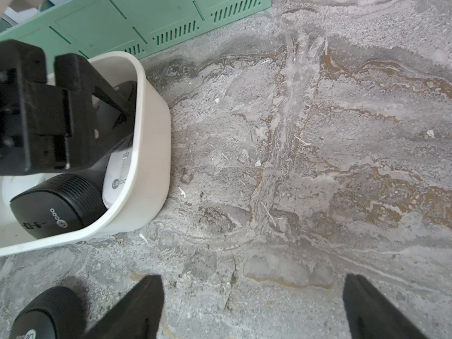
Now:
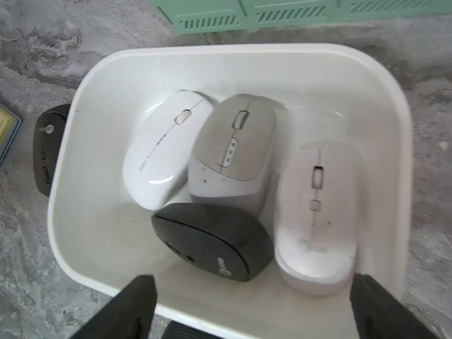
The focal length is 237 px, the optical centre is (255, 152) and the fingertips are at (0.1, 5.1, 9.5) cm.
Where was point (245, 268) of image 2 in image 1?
[73, 212]
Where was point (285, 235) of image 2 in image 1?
[105, 183]
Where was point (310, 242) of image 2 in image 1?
[119, 179]
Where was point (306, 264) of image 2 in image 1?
[116, 195]
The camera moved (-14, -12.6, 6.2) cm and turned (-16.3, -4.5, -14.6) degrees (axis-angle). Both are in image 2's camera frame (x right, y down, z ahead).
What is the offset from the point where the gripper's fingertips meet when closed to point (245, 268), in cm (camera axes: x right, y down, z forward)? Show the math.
Same point in image 1: (73, 212)
Lens distortion: small
Without the rotation = (73, 212) rotated by (16.3, 4.5, 14.6) degrees = (101, 100)
Shift in y = 100 - 268 = -168 px
Pixels from centre = 100 - 152 = -52 px
Depth = (focal length * move down - pixels from centre * move ahead) / shift = (237 * (-12.6) - (-52) * 6.2) / (-168) = (-2986.2 - (-322.4)) / (-168) = -2663.8 / (-168) = 15.9 cm
Right of the camera ≈ -0.6 cm
Down from the camera ≈ 7.3 cm
From the fingertips = (right, down, depth) - fingertips = (-0.6, 7.3, 15.9) - (0.1, 5.1, 9.5) = (-0.7, 2.2, 6.4) cm
If I closed now, would that point be between the fingertips? no
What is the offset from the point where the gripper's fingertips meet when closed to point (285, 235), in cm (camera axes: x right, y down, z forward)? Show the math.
Same point in image 1: (105, 183)
Lens distortion: small
Without the rotation = (105, 183) rotated by (16.3, 4.5, 14.6) degrees = (132, 80)
Shift in y = 80 - 235 = -155 px
Pixels from centre = 80 - 152 = -72 px
Depth = (focal length * move down - pixels from centre * move ahead) / shift = (237 * (-12.6) - (-72) * 6.2) / (-155) = (-2986.2 - (-446.4)) / (-155) = -2539.8 / (-155) = 16.4 cm
Right of the camera ≈ 2.1 cm
Down from the camera ≈ 5.4 cm
From the fingertips = (right, down, depth) - fingertips = (2.1, 5.4, 16.4) - (0.1, 5.1, 9.5) = (2.0, 0.3, 6.9) cm
If I closed now, would that point be between the fingertips? no
